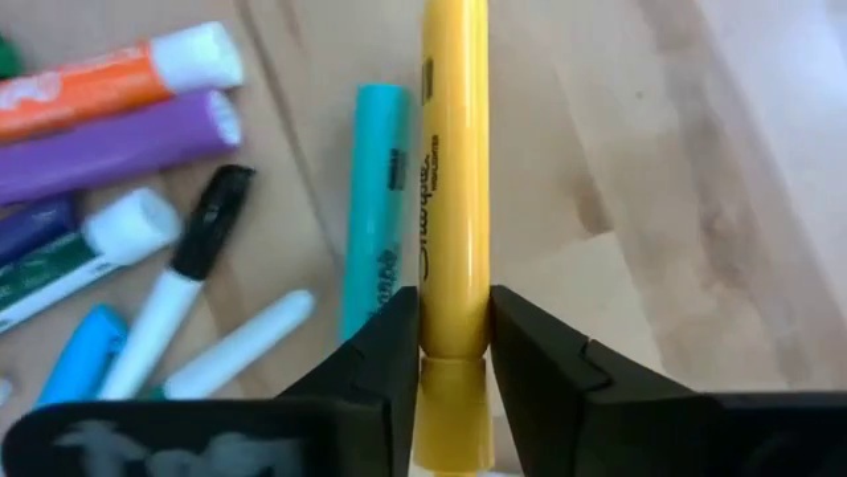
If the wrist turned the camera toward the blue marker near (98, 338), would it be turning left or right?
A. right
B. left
B. left
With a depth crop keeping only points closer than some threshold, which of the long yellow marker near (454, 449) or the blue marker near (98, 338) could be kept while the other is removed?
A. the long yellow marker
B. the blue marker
A. the long yellow marker
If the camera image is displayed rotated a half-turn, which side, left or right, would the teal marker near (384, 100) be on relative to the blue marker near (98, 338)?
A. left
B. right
A. left
